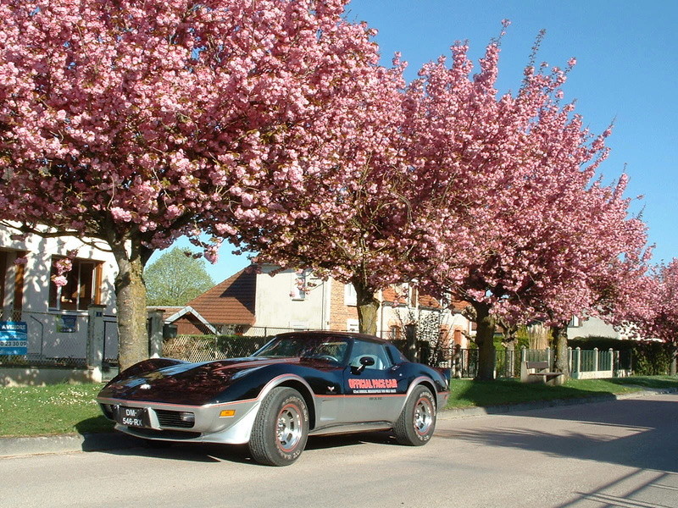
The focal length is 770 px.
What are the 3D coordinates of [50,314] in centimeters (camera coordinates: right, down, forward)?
(-701, 147, 1878)

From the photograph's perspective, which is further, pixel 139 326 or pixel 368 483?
pixel 139 326

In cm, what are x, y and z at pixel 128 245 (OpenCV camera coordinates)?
(-470, -20, 1727)

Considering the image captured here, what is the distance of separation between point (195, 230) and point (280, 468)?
5.23 meters

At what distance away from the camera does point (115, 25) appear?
11.3 m

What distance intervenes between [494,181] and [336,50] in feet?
17.2

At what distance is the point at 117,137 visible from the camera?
36.4ft

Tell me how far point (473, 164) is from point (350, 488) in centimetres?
1008

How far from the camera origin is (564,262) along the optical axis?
856 inches

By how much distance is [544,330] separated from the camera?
1650 inches

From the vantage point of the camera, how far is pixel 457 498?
6.92 metres

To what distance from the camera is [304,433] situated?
833 cm

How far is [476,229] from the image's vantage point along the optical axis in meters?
16.5

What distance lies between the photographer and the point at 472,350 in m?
29.2

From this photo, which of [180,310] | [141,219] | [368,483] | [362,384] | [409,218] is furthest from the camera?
[180,310]

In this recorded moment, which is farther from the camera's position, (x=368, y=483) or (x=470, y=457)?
(x=470, y=457)

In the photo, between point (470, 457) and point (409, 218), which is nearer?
point (470, 457)

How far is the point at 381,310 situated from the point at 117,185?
2817cm

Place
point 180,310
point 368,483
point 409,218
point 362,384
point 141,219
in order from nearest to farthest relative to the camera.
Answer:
point 368,483 < point 362,384 < point 141,219 < point 409,218 < point 180,310

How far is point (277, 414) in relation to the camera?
791 centimetres

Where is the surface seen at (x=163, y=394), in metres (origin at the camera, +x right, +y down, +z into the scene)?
(-1.78, 1.43, 7.85)

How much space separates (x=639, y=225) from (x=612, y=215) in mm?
4286

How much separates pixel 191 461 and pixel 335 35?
732 centimetres
